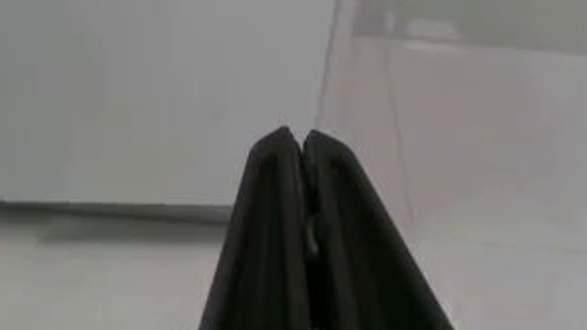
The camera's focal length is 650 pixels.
Camera distance of the point at (58, 120)?

28in

Say whether the point at (36, 24) is located less than 20in from the camera that shot this.

No

Tell me if the point at (80, 243) is nearer to the camera than 20in.

No

The point at (170, 54) and the point at (42, 215): how much farther off is the second one?

10in

Verify: the point at (18, 154) has smaller depth from the camera than the point at (484, 195).

Yes

If you stretched a string from the point at (58, 120) straight to the point at (484, 195), how long would it be?

24in

Next, the distance between the point at (36, 24) and the point at (80, 243).

14in

Say how far the point at (42, 215) is from the point at (18, 154).

7in

